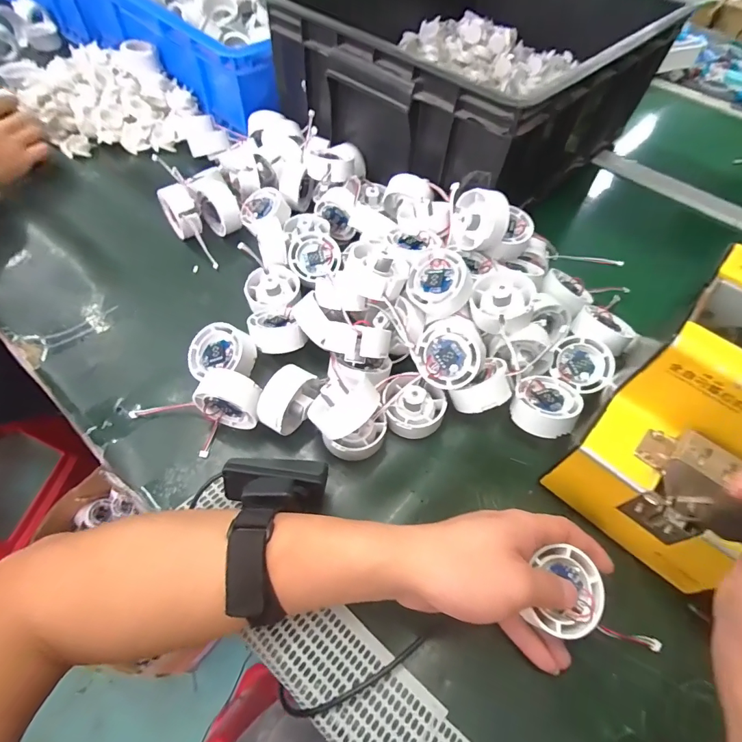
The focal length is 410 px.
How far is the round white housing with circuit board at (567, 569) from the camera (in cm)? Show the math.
Endpoints: (563, 543), (563, 640)
Actual span ≈ 6.3 cm
Span in the image = 640 − 543 = 97 px
Depth = focal length × actual span / span in the image = 410 × 6.3 / 97 = 26.6 cm
